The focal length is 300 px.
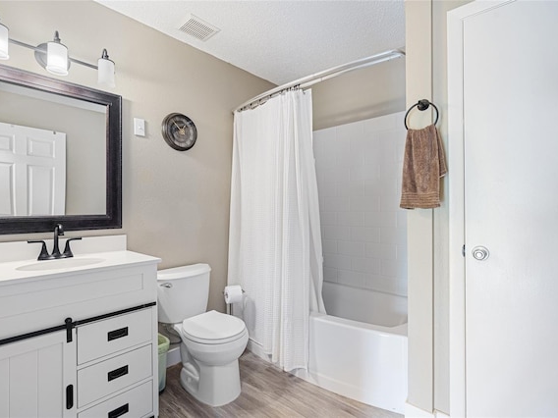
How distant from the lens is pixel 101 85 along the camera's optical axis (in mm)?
1835

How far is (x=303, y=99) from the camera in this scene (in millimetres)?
2072

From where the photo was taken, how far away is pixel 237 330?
5.88 feet

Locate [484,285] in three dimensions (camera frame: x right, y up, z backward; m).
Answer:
(0.93, -0.34, -1.34)

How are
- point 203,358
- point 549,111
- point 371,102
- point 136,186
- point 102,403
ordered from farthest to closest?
point 371,102 → point 136,186 → point 203,358 → point 102,403 → point 549,111

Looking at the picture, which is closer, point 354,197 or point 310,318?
point 310,318

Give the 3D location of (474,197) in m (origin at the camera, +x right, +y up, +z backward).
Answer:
(0.90, 0.05, -1.36)

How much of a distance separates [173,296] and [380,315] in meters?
1.66

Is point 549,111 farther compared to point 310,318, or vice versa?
point 310,318

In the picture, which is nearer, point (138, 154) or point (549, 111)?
point (549, 111)

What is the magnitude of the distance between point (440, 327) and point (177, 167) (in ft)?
6.50

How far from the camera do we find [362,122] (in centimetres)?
265

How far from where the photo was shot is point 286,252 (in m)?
2.03

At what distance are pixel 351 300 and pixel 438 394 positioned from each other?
123 cm

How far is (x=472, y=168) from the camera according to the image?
4.46 feet

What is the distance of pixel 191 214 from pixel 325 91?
1814 mm

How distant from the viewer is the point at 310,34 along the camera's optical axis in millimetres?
2203

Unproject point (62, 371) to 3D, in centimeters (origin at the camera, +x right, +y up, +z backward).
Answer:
(-95, -71, -129)

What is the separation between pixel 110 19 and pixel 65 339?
75.8 inches

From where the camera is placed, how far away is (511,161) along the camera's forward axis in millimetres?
1270

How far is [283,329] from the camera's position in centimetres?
202

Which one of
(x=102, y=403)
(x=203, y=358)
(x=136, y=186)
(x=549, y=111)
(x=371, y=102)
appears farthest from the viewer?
(x=371, y=102)

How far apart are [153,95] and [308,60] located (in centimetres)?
133
